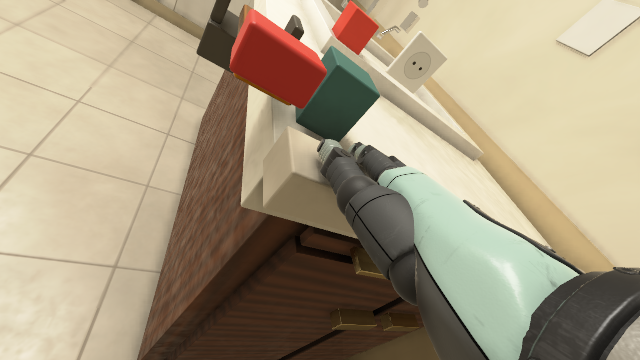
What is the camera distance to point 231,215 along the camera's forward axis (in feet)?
1.442

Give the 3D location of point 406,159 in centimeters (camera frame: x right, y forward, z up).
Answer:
(12.7, 38.5, 3.0)

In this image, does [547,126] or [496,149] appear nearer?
[547,126]

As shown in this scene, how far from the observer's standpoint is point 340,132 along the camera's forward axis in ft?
0.842

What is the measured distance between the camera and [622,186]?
23.10 inches

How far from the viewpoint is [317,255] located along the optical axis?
35.2 cm

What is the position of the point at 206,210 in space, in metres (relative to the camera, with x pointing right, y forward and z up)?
(-0.266, 0.614, -0.071)

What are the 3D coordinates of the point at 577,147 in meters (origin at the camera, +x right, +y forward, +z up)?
(0.661, 0.672, 0.083)

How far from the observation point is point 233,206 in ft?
1.466

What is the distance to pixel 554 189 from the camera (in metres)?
0.683

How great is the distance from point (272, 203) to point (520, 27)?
1154 millimetres

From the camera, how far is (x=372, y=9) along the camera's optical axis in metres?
0.963

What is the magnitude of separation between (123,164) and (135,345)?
68.1 centimetres

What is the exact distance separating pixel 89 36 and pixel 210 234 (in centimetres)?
162.0

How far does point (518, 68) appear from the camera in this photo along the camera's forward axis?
86.0 cm

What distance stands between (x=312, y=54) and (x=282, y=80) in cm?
1.9

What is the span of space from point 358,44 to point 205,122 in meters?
1.028

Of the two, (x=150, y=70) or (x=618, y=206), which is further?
(x=150, y=70)

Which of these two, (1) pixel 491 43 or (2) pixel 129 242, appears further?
(1) pixel 491 43

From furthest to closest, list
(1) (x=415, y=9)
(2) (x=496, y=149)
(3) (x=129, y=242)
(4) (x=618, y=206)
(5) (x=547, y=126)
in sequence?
(1) (x=415, y=9) > (3) (x=129, y=242) > (2) (x=496, y=149) > (5) (x=547, y=126) > (4) (x=618, y=206)

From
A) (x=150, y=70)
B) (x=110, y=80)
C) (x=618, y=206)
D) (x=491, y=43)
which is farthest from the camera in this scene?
(x=150, y=70)

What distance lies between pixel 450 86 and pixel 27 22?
76.21 inches

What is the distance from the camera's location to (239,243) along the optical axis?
366 mm
